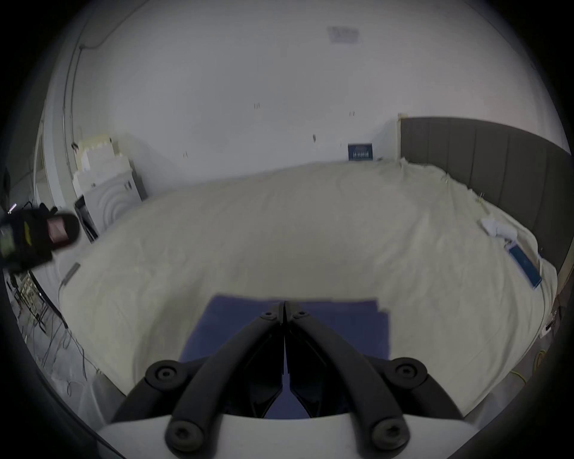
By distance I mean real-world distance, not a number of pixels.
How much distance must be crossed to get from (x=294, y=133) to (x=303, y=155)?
6.35 inches

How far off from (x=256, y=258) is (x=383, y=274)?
8.84 inches

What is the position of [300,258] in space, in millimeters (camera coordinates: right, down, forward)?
(23, 50, 300)

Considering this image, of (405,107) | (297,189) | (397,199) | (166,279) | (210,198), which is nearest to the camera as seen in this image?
(166,279)

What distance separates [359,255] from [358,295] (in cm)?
8.4

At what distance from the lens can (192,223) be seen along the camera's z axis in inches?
19.20

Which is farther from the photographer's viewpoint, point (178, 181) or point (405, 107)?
point (178, 181)

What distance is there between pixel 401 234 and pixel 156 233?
0.709 m

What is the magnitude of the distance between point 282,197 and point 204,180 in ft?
3.052

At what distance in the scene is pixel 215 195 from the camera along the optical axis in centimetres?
71.5

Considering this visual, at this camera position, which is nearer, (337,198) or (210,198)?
(337,198)

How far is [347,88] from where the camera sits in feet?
2.588

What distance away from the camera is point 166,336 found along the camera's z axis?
186 millimetres

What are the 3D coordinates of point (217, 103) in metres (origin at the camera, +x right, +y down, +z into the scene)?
(-0.474, -0.865, 0.886)

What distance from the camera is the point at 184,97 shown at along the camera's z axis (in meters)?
0.844

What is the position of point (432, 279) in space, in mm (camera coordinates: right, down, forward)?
(230, 78, 198)

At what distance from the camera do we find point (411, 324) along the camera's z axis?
0.158 m

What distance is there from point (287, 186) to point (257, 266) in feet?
1.423

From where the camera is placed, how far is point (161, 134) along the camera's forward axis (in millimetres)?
988

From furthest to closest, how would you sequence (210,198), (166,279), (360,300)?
(210,198) → (166,279) → (360,300)

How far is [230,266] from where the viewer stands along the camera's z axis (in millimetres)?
306

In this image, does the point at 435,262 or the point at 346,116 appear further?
the point at 346,116

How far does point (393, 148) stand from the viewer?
953mm
